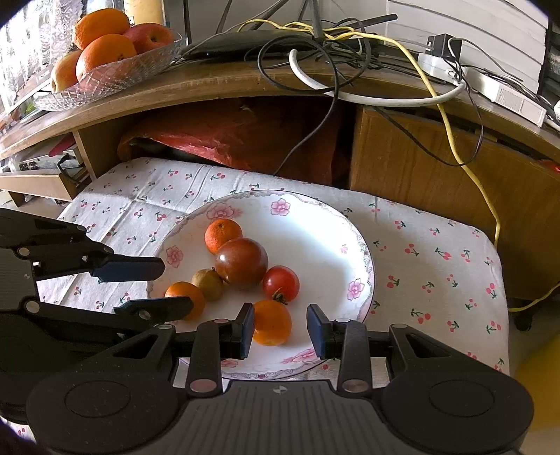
Of the bench located at [438, 280] and the surface at [337, 181], the one farther from the camera is the surface at [337, 181].
The camera's distance to the surface at [206, 235] comes out to 9 inches.
As for the surface at [79, 311] and the surface at [244, 60], the farther away is the surface at [244, 60].
